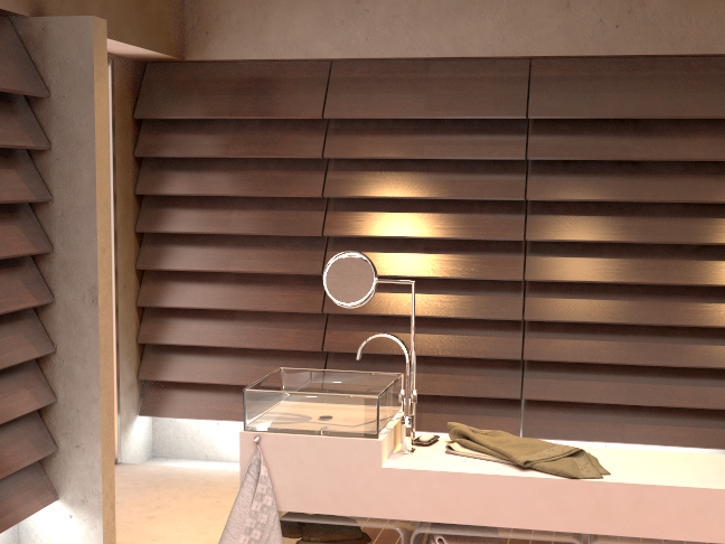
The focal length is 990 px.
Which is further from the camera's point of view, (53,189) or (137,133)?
(137,133)

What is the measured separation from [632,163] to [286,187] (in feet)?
5.45

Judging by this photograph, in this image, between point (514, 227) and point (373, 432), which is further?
point (514, 227)

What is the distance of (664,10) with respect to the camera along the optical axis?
444 cm

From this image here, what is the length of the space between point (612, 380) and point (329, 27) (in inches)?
85.4

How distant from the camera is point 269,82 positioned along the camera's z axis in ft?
16.2

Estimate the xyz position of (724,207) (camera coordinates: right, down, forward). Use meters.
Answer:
(1.66, -0.30, 4.46)

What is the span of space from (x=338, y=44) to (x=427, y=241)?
1048 millimetres

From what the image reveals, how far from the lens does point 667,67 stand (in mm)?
4507

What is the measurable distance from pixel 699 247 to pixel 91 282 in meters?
2.68

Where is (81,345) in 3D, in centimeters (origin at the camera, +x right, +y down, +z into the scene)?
(-105, 27, 378)

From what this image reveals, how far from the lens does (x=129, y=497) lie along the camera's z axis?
14.7 ft

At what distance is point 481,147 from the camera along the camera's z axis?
464cm

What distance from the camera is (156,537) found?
3.99 metres

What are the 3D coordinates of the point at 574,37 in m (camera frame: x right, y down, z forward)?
(0.98, -1.09, 4.55)

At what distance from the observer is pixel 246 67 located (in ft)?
16.4

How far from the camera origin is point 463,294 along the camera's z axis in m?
4.76

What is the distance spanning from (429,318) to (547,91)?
48.3 inches

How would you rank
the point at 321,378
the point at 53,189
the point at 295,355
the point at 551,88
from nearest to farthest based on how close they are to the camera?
the point at 321,378
the point at 53,189
the point at 551,88
the point at 295,355

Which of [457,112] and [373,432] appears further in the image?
[457,112]

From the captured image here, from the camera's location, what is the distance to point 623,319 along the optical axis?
179 inches

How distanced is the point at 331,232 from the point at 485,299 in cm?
81

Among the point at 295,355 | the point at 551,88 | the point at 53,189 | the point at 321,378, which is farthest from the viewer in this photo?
the point at 295,355
